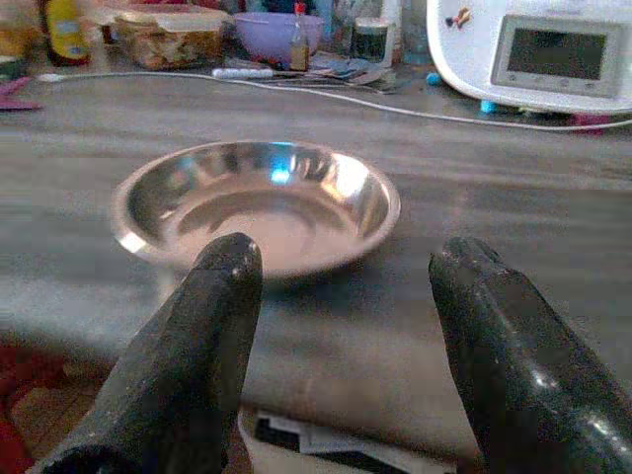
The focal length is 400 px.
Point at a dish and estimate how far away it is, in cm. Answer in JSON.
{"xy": [259, 202], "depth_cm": 23.9}
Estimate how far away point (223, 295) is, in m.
0.07
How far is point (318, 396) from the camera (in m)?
0.14
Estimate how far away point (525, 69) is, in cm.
42.1
